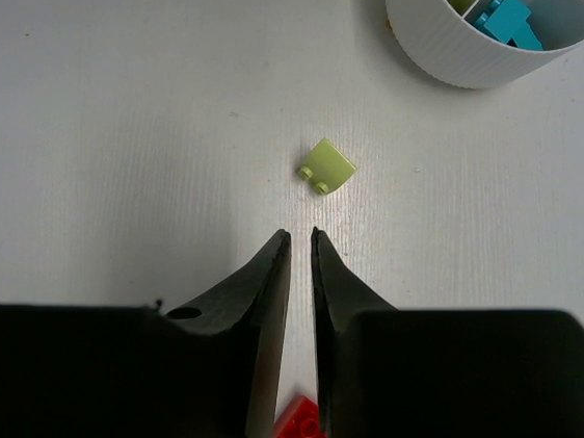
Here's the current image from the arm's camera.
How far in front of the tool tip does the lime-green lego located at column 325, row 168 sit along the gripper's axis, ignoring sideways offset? Close to 11.0 centimeters.
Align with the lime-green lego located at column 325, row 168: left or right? I'd say right.
